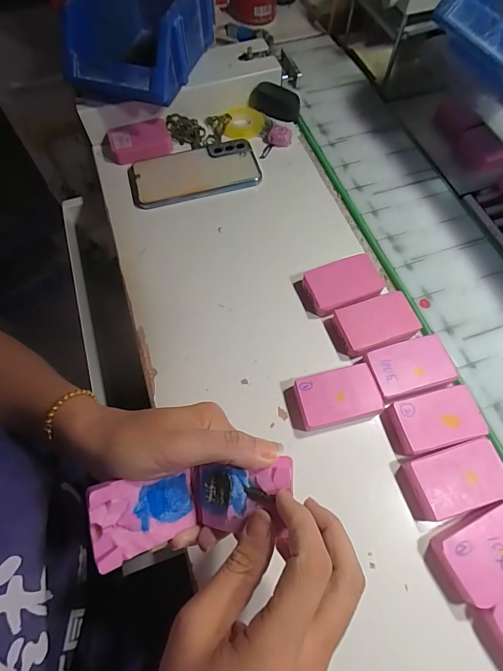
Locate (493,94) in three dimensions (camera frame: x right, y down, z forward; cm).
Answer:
(21.5, -21.5, 32.5)

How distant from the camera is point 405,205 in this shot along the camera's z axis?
0.410 metres

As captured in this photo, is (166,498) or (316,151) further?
(316,151)

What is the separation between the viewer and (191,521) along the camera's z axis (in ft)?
0.789

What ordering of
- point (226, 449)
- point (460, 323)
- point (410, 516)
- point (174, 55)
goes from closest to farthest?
point (226, 449) → point (410, 516) → point (460, 323) → point (174, 55)

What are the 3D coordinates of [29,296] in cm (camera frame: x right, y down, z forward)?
(-75.9, -13.1, 124.7)

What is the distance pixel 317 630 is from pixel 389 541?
138 millimetres

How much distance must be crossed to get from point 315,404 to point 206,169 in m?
0.305

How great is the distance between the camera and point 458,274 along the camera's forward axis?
36.8 cm

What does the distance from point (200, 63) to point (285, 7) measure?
33.2 cm

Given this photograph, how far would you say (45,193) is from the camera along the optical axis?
57.72 inches

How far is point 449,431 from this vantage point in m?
0.295

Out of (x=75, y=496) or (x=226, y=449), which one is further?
(x=75, y=496)

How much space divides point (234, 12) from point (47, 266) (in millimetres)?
975

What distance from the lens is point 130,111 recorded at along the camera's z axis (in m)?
0.456

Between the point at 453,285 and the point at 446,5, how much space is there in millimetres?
250

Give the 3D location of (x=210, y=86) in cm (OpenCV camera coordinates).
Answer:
(-5.0, -30.8, 45.2)

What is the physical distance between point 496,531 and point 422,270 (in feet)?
0.771

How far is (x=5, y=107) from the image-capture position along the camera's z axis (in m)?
0.667

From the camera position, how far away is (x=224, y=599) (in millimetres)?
180

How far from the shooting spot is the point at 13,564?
225 mm

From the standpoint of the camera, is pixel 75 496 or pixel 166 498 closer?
pixel 166 498

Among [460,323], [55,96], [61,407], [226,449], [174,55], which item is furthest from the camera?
[55,96]
